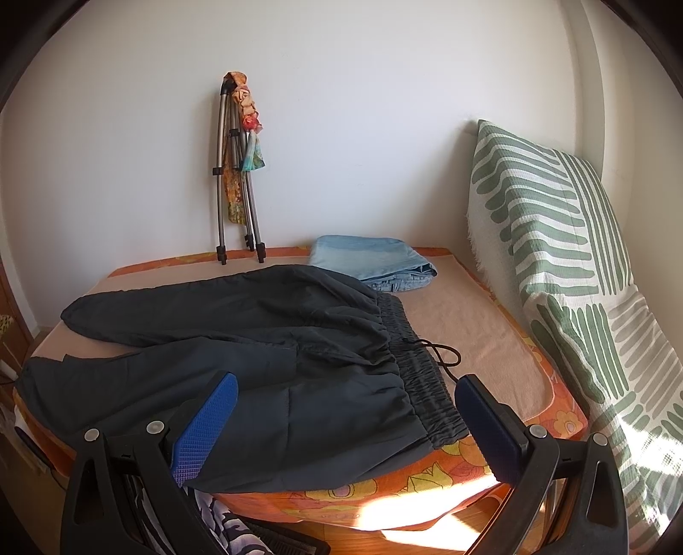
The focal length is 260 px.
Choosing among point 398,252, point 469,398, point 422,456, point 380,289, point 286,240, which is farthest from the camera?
point 286,240

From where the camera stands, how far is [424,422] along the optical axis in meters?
0.247

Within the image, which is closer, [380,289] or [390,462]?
[390,462]

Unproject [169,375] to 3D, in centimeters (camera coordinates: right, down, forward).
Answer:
(-23.2, 10.9, 27.8)

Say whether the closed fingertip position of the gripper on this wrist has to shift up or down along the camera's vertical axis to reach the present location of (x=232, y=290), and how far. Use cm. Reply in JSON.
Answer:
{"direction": "up", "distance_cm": 4.3}

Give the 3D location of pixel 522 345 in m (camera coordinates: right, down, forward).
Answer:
(0.308, 0.088, 0.369)

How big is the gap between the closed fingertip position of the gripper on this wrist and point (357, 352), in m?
0.227

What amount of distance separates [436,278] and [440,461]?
41.3cm

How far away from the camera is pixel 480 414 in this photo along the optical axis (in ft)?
0.260

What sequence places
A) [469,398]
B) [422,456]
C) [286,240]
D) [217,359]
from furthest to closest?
[286,240] > [217,359] > [422,456] > [469,398]

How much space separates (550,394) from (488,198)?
0.465 m

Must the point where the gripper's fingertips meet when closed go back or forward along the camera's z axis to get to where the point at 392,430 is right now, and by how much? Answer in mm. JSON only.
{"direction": "forward", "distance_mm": 114}

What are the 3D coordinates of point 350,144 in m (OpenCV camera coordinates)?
(0.015, -0.375, 0.578)

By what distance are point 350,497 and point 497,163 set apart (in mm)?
691

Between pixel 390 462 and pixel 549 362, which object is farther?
pixel 549 362

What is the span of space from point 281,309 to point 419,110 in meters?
0.588

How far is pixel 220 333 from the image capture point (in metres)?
0.336

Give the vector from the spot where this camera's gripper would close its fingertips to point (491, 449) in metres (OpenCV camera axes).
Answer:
(0.049, 0.017, -0.062)

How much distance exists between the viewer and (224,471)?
0.189 metres

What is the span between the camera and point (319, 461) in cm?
20.7

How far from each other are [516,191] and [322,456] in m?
0.600

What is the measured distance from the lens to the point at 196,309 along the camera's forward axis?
0.435 meters

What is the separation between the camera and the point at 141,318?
15.94 inches

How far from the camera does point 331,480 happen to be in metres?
0.197

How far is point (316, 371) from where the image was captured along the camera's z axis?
32.4cm

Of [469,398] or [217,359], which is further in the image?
[217,359]

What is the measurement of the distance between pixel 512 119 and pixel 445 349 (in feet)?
2.350
